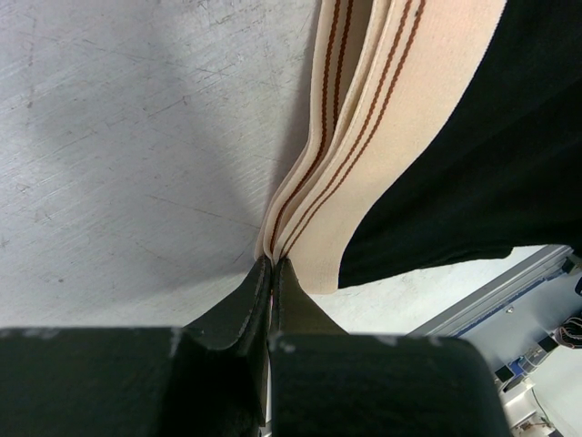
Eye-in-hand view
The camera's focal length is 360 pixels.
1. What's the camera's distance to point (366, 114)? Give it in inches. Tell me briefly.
Point (366, 114) sits about 4.4 inches away.
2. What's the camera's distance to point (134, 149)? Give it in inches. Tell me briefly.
Point (134, 149) sits about 3.7 inches away.
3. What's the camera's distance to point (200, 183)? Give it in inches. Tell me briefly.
Point (200, 183) sits about 4.4 inches away.
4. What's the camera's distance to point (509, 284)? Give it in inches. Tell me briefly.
Point (509, 284) sits about 14.1 inches away.
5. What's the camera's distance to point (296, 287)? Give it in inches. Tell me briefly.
Point (296, 287) sits about 4.2 inches away.
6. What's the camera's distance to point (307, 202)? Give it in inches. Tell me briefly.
Point (307, 202) sits about 5.0 inches away.
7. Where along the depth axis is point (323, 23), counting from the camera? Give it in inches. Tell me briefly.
About 3.7 inches from the camera.
